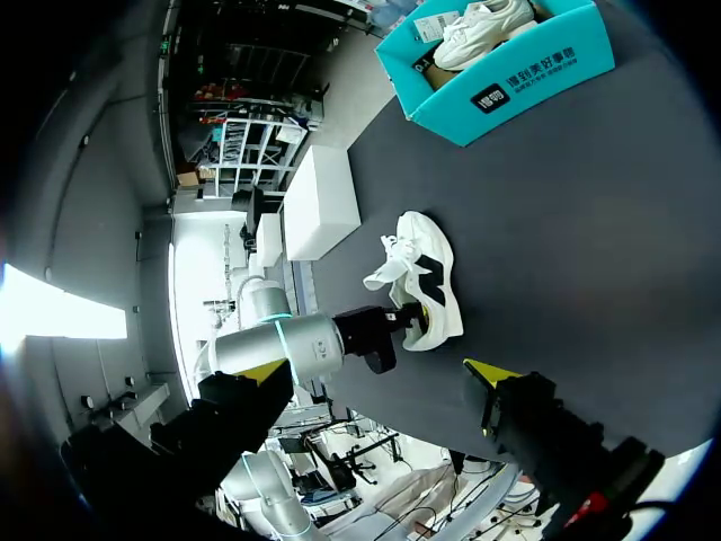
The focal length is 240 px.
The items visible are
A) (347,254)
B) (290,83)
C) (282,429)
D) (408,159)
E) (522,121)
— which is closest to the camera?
(522,121)

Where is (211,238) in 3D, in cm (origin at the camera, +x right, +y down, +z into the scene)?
(-335.2, -78.8, 387.3)

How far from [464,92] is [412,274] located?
13.06 inches

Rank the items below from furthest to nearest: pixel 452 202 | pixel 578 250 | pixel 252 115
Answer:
pixel 252 115 → pixel 452 202 → pixel 578 250

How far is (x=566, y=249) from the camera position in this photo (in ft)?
0.911

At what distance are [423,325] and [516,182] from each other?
32.7 cm

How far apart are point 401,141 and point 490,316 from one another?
47.7cm

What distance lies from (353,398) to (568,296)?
853 mm

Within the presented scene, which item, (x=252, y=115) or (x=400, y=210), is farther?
(x=252, y=115)

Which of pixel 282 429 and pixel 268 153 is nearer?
pixel 282 429

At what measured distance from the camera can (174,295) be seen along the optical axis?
3.308 m

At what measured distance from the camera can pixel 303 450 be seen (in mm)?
1796

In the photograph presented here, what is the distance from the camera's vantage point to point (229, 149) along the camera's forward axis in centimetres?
279.7

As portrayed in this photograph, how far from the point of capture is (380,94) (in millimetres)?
1742

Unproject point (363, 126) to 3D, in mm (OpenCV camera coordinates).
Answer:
(-140, -1491, 2000)

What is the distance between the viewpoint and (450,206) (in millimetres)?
458

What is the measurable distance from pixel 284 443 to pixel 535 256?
8.274 feet

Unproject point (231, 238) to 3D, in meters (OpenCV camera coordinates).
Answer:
(-2.917, -0.781, 4.042)

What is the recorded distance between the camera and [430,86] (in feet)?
1.408

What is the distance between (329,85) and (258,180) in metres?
2.522

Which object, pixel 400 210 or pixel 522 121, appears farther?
pixel 400 210

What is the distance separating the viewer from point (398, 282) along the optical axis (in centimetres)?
46.4

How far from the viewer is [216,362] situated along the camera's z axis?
24.2cm
